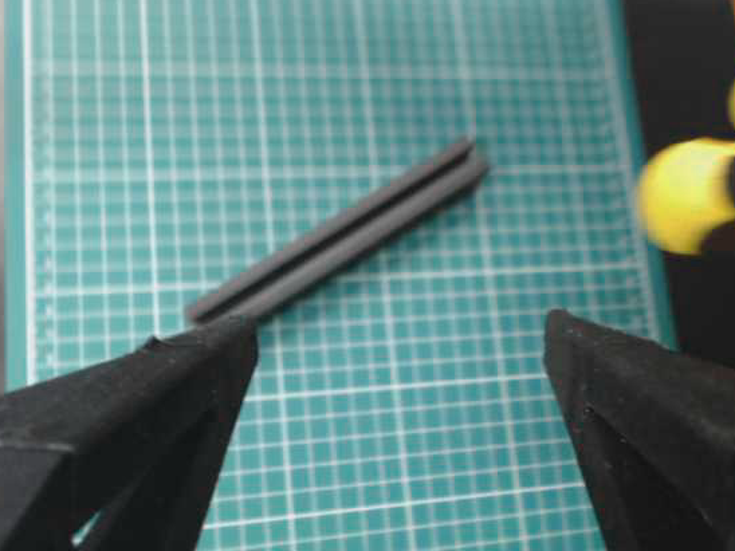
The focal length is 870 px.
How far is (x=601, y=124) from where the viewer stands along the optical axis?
419 millimetres

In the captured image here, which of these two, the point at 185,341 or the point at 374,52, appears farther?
the point at 374,52

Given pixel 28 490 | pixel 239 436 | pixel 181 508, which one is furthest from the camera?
pixel 239 436

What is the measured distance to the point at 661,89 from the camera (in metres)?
0.43

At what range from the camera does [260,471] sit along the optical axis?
351 mm

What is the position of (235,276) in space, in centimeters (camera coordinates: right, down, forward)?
(-5.5, 0.1, 36.4)

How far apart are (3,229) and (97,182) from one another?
0.135 feet

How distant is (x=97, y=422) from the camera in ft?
0.30

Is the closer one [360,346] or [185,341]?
[185,341]

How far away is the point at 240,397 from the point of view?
0.480 ft

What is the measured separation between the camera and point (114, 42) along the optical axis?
1.244 feet

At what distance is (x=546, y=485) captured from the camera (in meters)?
0.37

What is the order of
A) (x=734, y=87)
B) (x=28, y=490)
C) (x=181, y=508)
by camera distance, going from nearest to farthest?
(x=28, y=490) < (x=181, y=508) < (x=734, y=87)

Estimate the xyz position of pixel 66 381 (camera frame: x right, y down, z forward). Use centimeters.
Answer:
(-3.7, 1.3, 10.8)

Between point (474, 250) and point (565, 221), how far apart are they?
0.05 m

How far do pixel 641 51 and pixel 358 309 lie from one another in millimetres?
197

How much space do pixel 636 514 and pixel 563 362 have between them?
3.0 cm

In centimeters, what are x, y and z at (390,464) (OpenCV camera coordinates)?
(1.0, 7.9, 36.2)

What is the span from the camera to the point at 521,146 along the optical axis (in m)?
0.41

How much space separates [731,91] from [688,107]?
0.090 feet

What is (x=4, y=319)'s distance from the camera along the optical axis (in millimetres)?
346

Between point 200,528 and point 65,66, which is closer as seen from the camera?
point 200,528

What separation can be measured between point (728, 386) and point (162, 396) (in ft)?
0.23
